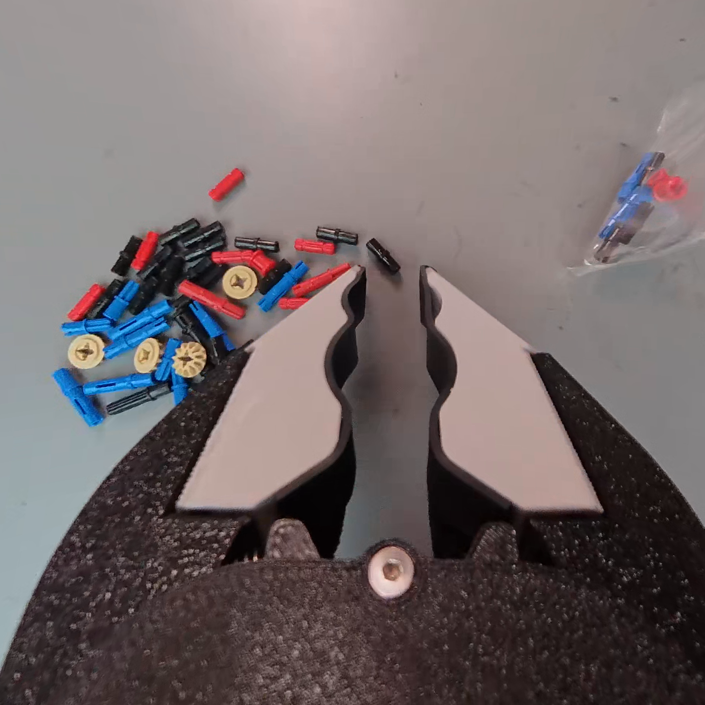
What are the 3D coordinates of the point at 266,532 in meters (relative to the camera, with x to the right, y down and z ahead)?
(-0.012, 0.027, 0.067)

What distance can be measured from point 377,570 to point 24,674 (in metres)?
0.042

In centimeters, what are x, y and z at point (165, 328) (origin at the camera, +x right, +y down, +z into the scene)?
(-6.8, -1.1, 15.9)

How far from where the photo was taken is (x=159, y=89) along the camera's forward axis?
16.6 centimetres

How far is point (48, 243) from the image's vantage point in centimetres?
16.7

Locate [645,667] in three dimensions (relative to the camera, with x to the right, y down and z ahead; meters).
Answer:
(0.033, 0.034, 0.044)

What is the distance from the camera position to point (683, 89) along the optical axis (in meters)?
0.148

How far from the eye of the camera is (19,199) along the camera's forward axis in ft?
0.552

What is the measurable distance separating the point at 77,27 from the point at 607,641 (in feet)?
0.830

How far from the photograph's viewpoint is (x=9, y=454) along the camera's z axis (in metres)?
0.165

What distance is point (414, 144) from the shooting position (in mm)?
157

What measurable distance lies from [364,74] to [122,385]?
0.511 feet

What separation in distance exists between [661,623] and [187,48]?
227mm

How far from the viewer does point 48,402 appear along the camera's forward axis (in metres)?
0.165

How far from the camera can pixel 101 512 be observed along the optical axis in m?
0.070

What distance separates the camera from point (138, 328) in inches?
6.27

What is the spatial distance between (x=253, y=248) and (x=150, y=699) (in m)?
0.134
